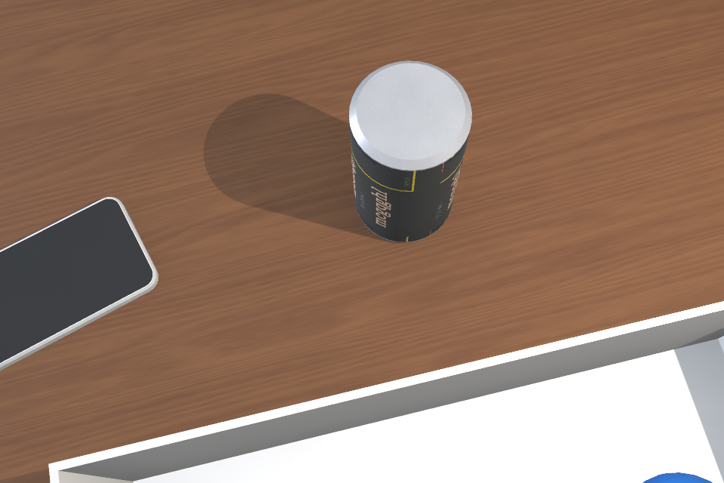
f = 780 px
[request] What distance is the can at pixel (x=407, y=148) from the camera at? Roughly is fine.
[reply] 16 inches
[request] How far away does the surface at (x=670, y=230) sit from the point where this was shot? Roughly is fine.
[reply] 20 inches
[request] Work out how far the surface at (x=119, y=460) is from the camera's viewpoint. Roughly is fine.
[reply] 15 inches
